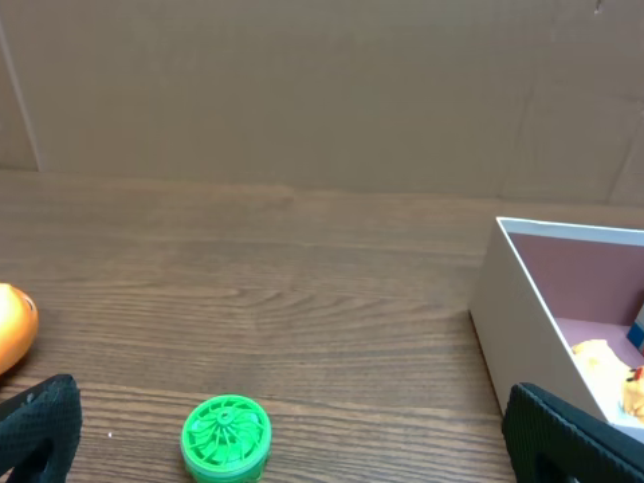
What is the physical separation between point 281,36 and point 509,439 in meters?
0.51

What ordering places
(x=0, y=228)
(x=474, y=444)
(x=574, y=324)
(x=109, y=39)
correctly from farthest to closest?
1. (x=109, y=39)
2. (x=0, y=228)
3. (x=574, y=324)
4. (x=474, y=444)

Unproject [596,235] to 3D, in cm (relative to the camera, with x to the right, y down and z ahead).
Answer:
(19.4, -0.4, 31.9)

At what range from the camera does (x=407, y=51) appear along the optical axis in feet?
1.70

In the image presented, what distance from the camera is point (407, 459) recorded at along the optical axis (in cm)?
26.3

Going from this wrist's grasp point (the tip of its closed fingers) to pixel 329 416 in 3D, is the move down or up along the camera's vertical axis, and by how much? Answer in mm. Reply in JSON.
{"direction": "down", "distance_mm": 81}

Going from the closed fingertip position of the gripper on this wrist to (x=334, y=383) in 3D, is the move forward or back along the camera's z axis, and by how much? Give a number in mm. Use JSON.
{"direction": "forward", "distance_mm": 216}

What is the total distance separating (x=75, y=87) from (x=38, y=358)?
1.271 feet

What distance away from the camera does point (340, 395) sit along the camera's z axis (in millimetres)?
301

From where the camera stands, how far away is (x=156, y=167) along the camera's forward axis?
1.967 feet

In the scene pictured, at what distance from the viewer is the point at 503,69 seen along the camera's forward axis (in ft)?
1.73

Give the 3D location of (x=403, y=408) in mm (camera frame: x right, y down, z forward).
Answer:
(54, 112, 296)

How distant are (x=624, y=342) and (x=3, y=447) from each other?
1.324ft

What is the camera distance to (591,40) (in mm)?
512

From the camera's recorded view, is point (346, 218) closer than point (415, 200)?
Yes

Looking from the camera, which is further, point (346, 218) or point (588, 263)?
point (346, 218)

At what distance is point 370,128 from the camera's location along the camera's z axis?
56.7 cm

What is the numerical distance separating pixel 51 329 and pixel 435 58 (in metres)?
0.49

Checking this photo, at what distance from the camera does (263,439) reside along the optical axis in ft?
0.79

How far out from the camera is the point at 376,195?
0.60 m

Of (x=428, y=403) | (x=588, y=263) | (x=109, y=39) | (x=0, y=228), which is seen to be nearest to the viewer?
(x=428, y=403)

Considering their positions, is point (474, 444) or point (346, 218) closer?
point (474, 444)

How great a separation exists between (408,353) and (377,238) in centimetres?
17.7

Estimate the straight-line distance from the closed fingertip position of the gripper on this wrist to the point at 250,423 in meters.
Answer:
0.17

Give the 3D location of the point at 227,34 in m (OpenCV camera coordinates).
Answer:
(-0.113, -0.247, 0.511)

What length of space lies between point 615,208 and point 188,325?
0.57 meters

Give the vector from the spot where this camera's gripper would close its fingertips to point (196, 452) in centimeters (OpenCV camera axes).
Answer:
(-6.1, 8.0, 13.5)
